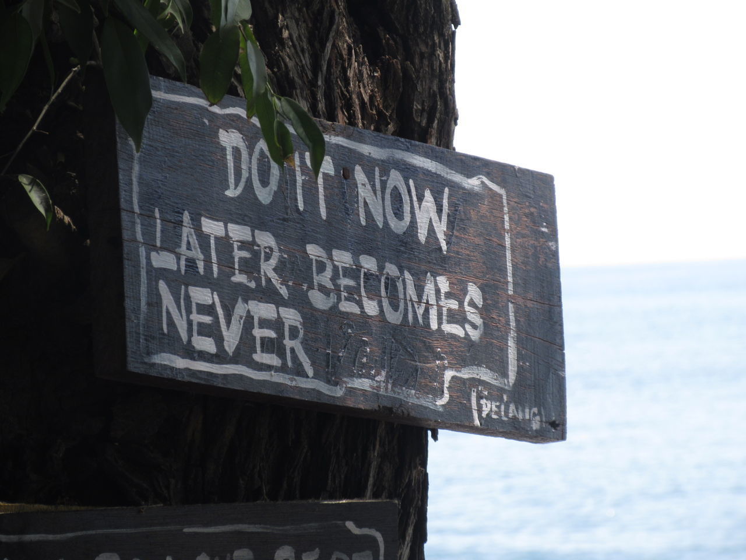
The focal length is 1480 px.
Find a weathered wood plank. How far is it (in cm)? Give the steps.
Pixel: (340, 272)
Edges: (120, 205), (560, 336)
Size in the image = sqrt((560 - 120)^2 + (336 - 205)^2) = 459 px
Physical size: about 56.0 cm
Depth = focal length * physical size / size in the image = 1480 * 56.0 / 459 = 180.6 cm
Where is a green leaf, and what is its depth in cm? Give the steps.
Pixel: (125, 77)
Edges: (112, 16), (139, 150)
Size in the image = sqrt((139 - 112)^2 + (150 - 16)^2) = 137 px
Physical size: about 13.5 cm
Depth = focal length * physical size / size in the image = 1480 * 13.5 / 137 = 145.8 cm
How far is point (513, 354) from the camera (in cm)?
195.7
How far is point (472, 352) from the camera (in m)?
1.911
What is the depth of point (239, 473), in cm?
181.7
